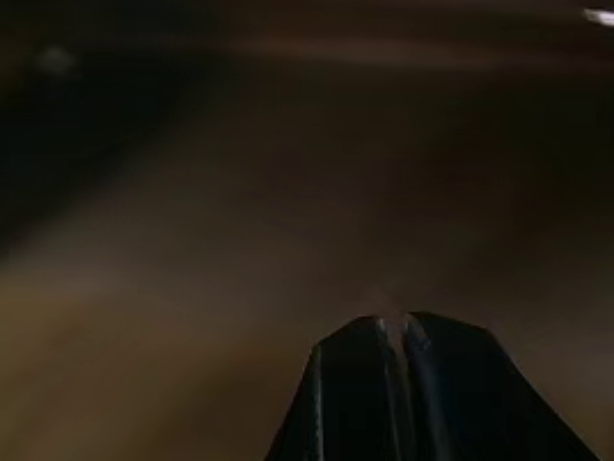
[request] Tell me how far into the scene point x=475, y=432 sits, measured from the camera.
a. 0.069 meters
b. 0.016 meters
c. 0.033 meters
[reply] a
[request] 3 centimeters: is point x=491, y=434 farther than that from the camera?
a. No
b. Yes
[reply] b
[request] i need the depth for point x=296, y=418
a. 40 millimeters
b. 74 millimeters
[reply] b
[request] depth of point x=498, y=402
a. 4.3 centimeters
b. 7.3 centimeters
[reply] b
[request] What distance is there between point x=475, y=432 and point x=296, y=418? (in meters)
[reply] 0.015 meters
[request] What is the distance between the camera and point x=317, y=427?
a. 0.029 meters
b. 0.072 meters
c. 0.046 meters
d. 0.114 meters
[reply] b
